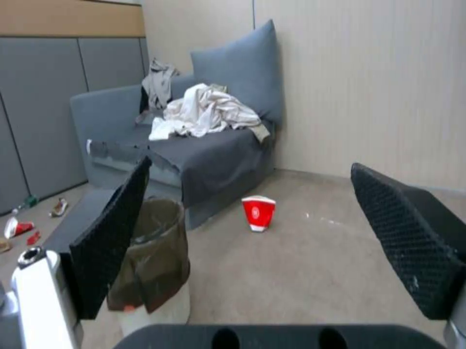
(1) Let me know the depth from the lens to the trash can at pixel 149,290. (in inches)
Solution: It's 21.8 inches away.
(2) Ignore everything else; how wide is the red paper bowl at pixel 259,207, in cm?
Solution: About 12.5 centimetres across.
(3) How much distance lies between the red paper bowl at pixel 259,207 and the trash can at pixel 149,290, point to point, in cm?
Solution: The distance is about 55.7 centimetres.
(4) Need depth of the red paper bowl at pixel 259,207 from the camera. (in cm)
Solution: Around 100.7 centimetres.
